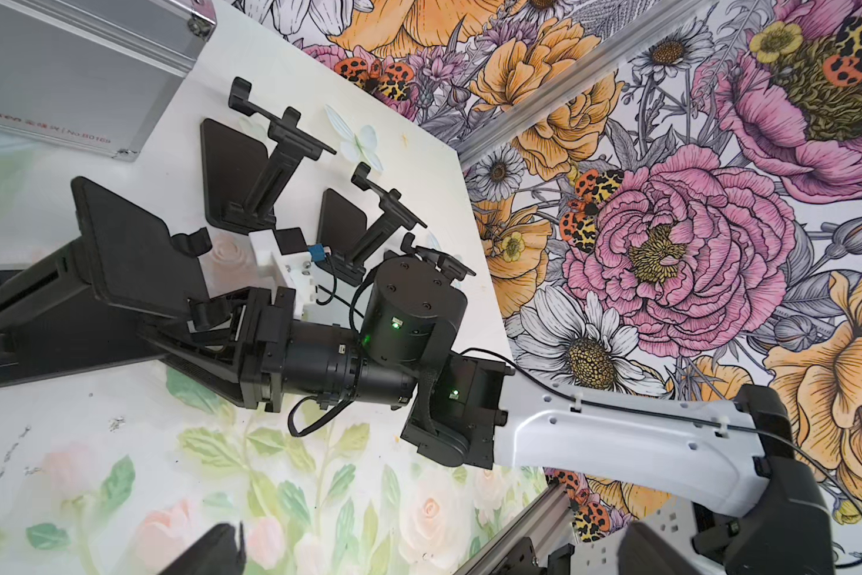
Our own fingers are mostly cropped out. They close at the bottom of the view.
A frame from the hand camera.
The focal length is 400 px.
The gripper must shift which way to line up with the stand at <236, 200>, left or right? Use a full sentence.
Relative to my fingers, the stand at <236, 200> is on my left.
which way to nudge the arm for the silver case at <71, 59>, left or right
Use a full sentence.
The lateral correction needed for the silver case is to the left.
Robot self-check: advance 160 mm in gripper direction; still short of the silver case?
Yep.
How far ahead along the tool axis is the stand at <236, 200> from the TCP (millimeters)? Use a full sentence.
The axial distance from the jaws to the stand at <236, 200> is 354 mm.
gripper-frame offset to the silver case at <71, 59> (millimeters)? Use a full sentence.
Move the gripper 227 mm to the left, 115 mm up and 228 mm forward.
